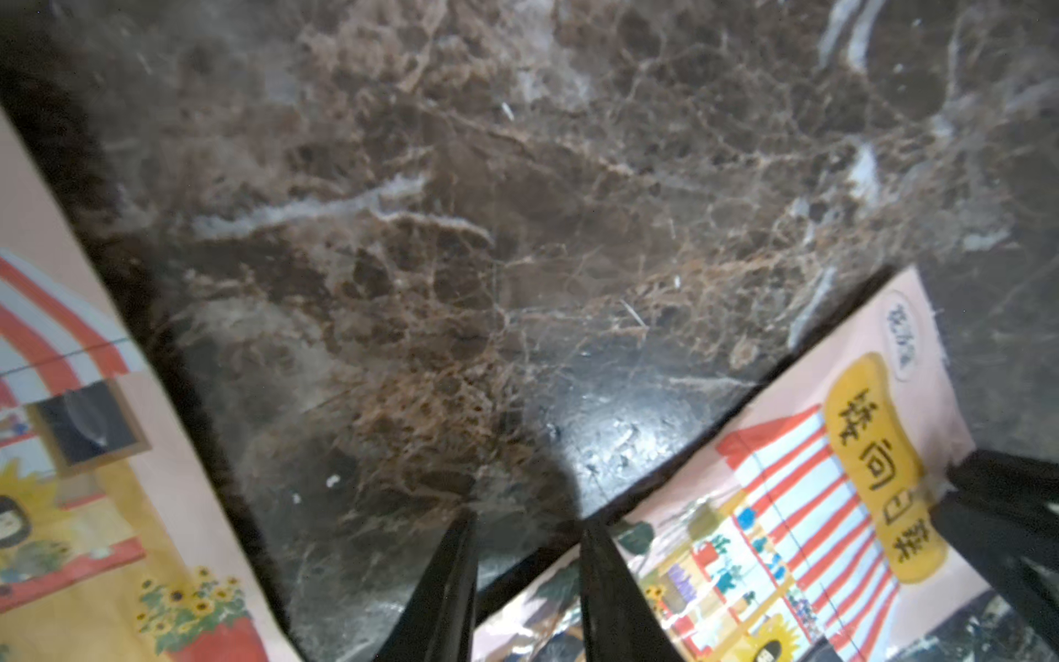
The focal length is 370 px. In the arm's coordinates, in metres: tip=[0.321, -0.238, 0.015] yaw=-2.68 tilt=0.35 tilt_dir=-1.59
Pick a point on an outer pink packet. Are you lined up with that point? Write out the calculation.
Outer pink packet: at (785, 545)
Going straight down, the gripper lands at: (522, 529)
Offset right in the picture ≈ 0.078 m
Offset up in the picture ≈ -0.011 m
Picture right, in the arm's axes = (cos(yaw), sin(yaw)) = (cos(-2.68), sin(-2.68)) = (-0.895, -0.445)
Picture up, in the arm's axes = (-sin(yaw), cos(yaw)) = (0.445, -0.895)
Move = offset right × picture right + offset up × picture up = 0.078 × (-0.895, -0.445) + (-0.011) × (0.445, -0.895) = (-0.075, -0.025) m
Goal = tip + move = (0.321, -0.238) + (-0.075, -0.025) = (0.246, -0.263) m
Distance to move = √((-0.075)² + (-0.025)²) = 0.079 m
Lined up (within 0.02 m)? 0.079 ≥ 0.02, so no
